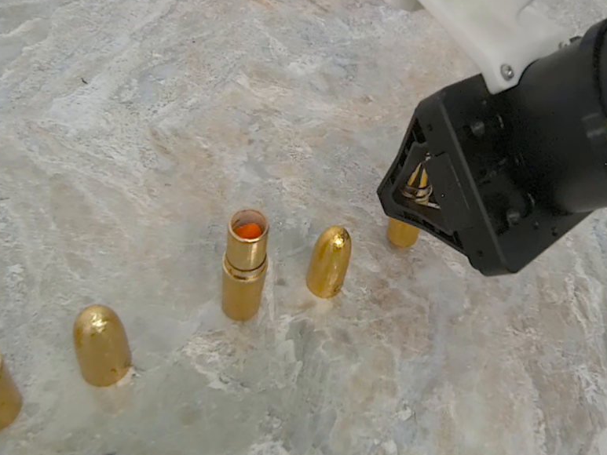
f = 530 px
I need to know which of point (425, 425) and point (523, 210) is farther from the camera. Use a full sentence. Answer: Depth comparison of point (425, 425) and point (523, 210): the farther is point (425, 425).
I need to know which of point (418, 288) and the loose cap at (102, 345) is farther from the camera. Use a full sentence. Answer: Depth comparison of point (418, 288) and the loose cap at (102, 345): the farther is point (418, 288).
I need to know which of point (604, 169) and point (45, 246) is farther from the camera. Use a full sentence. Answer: Depth comparison of point (604, 169) and point (45, 246): the farther is point (45, 246).
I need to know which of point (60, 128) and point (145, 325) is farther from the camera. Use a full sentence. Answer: Depth comparison of point (60, 128) and point (145, 325): the farther is point (60, 128).
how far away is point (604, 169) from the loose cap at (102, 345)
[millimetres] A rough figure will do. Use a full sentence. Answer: Taking depth into account, the loose cap at (102, 345) and point (604, 169) are 193 millimeters apart.
